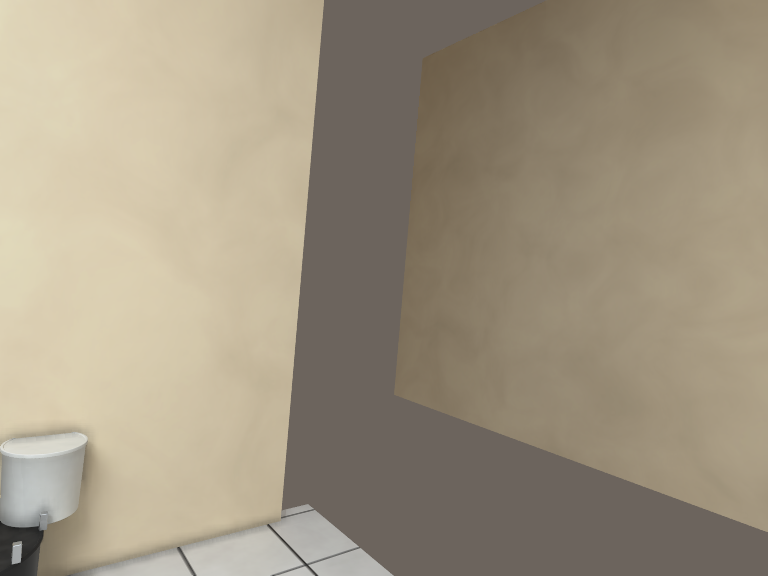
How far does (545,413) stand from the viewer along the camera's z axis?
110.53 inches

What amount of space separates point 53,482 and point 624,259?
2.517 metres

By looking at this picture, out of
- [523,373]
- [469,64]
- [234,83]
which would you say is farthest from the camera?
[469,64]

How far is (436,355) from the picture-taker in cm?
353.7

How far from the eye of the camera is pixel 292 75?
1663mm

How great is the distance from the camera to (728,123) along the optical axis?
217.5cm

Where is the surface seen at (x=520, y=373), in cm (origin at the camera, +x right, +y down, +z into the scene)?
(83.4, 52.2, 295.9)

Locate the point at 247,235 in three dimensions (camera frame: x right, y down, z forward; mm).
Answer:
(-450, -173, 1598)

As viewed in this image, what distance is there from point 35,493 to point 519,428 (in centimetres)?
245.7

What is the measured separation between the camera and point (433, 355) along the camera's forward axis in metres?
3.561

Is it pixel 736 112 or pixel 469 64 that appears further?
pixel 469 64

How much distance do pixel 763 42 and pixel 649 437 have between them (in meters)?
1.839

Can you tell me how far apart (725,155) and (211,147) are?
2182 millimetres

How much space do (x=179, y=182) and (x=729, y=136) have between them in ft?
7.560

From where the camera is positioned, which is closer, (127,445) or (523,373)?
(127,445)

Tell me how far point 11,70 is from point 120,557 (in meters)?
1.355

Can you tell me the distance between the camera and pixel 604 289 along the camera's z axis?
2.577 meters

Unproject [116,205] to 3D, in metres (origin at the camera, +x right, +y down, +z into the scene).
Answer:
(-0.751, -0.232, 1.360)

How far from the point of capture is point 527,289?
2.957 metres

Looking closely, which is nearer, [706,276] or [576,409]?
[706,276]

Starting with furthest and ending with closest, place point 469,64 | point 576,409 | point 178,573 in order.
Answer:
point 469,64, point 576,409, point 178,573

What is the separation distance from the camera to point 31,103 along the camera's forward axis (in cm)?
123.1

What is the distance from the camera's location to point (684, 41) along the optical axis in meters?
2.342
